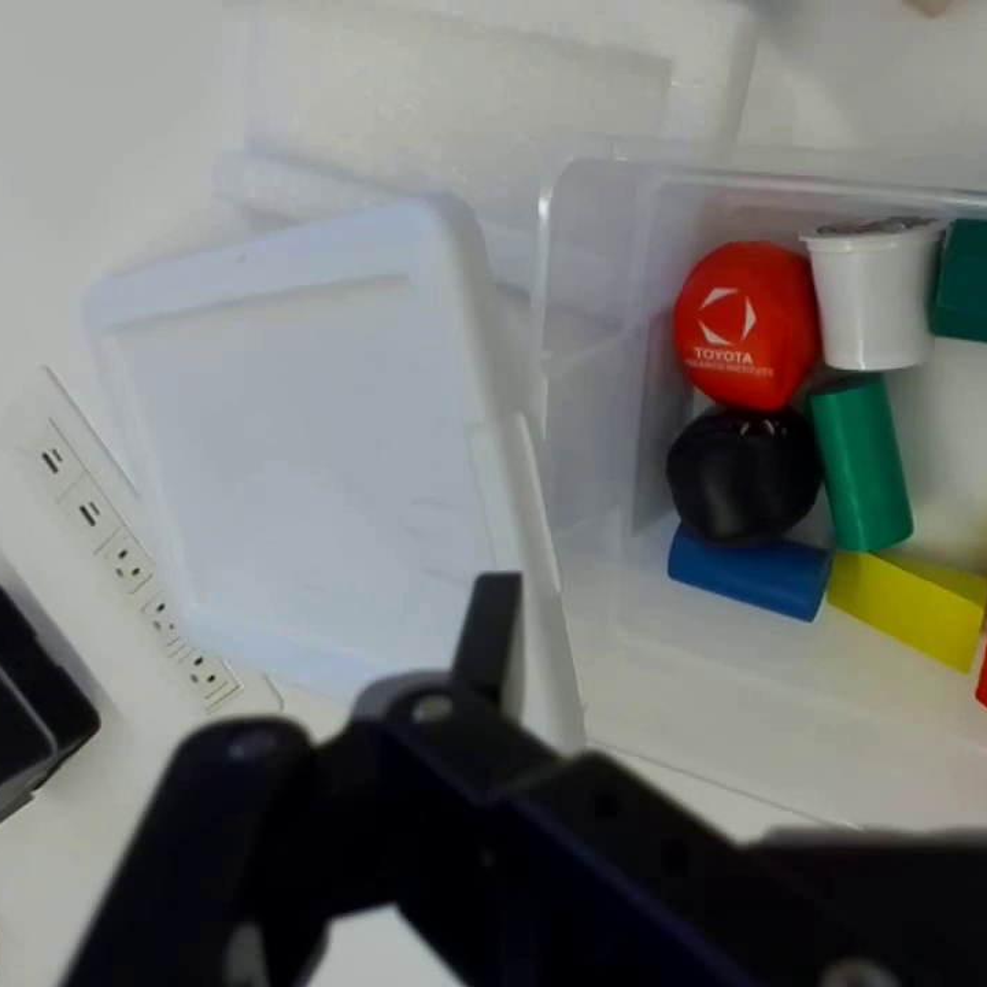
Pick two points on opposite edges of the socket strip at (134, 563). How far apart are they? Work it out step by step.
Physical size ≈ 21.5 cm
Endpoints: (21, 401), (228, 698)
Size in pixels = sqrt((228 - 21)^2 + (698 - 401)^2) = 362 px
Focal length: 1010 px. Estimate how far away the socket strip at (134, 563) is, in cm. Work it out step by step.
Depth = focal length * physical size / size in pixels = 1010 * 21.5 / 362 = 60.0 cm
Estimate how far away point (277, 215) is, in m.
0.47
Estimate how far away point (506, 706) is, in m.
0.13
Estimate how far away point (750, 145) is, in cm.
37.6
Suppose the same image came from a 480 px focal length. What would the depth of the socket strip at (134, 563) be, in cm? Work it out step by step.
Depth = focal length * physical size / size in pixels = 480 * 21.5 / 362 = 28.5 cm
